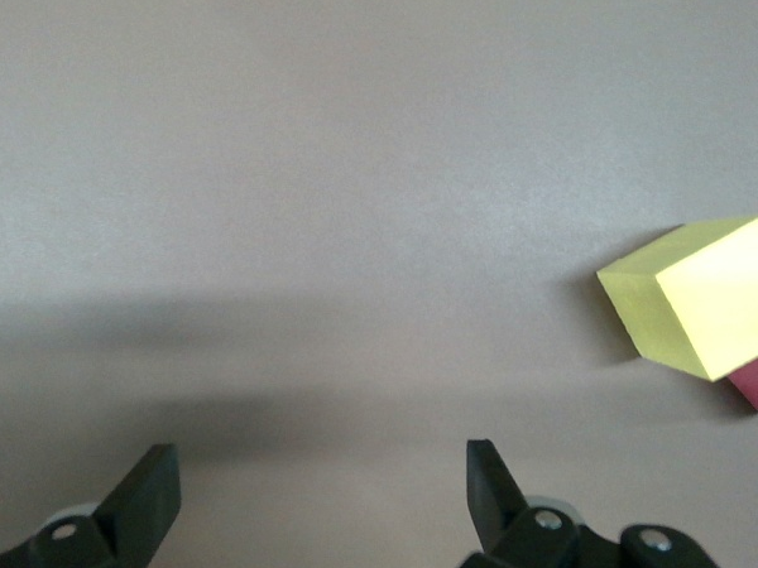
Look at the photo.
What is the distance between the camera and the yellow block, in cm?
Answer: 24.1 centimeters
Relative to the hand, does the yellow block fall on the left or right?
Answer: right
